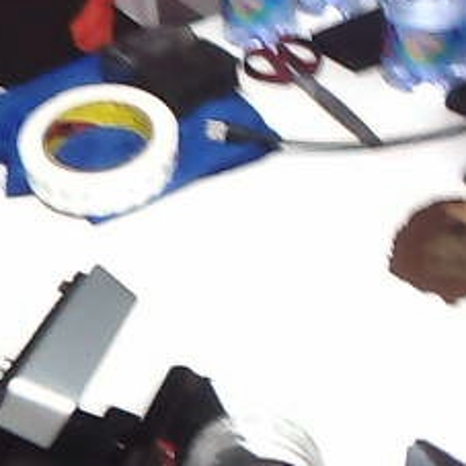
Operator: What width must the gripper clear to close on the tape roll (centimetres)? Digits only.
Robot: 11.2
